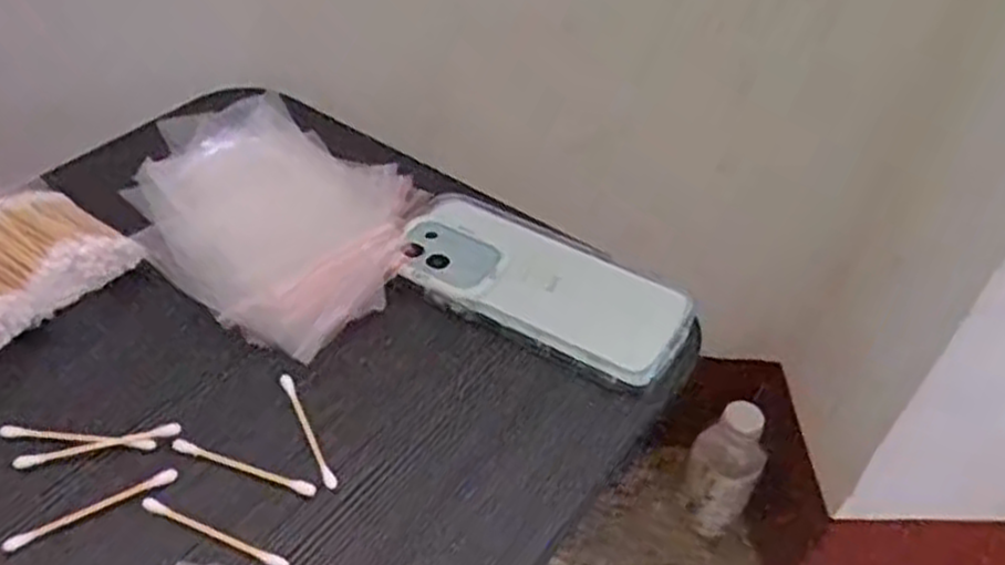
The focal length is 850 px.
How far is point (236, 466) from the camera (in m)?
0.380
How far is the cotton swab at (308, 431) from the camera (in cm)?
39.9
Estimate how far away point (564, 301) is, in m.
0.462
